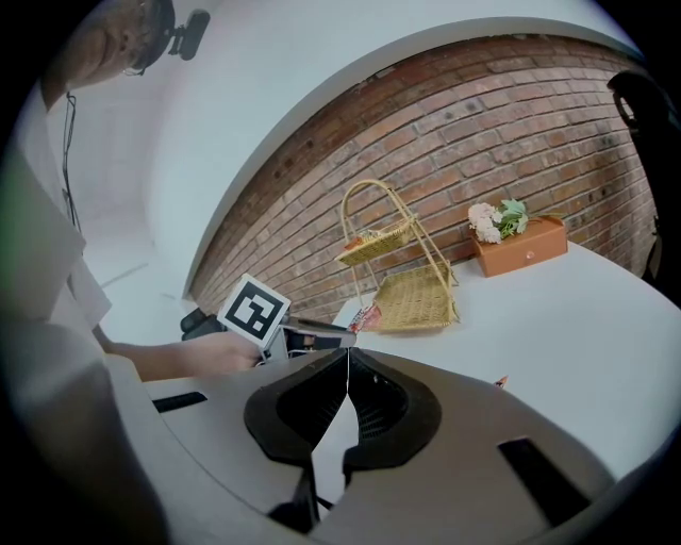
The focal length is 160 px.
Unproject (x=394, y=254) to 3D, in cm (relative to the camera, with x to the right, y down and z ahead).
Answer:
(17.2, -5.7, 56.3)

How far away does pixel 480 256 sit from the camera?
35.4cm

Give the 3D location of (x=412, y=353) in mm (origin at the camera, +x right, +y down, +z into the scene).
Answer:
(130, 165, 285)

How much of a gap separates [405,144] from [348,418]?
697 mm

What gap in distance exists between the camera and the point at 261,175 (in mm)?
625

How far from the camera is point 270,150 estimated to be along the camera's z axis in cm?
49.9

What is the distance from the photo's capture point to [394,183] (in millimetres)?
470

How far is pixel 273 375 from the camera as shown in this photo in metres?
0.063

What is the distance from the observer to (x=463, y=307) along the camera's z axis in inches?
12.40

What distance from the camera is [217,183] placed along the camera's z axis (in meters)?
0.554

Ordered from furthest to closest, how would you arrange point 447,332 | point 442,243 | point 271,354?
1. point 442,243
2. point 447,332
3. point 271,354

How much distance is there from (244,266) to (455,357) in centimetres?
111.6

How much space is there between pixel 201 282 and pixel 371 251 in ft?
6.382

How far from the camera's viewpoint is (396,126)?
39.1cm

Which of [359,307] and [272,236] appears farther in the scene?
[272,236]

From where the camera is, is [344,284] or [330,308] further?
[330,308]

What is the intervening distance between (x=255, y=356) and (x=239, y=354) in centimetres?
2.2

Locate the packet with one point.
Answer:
(364, 316)
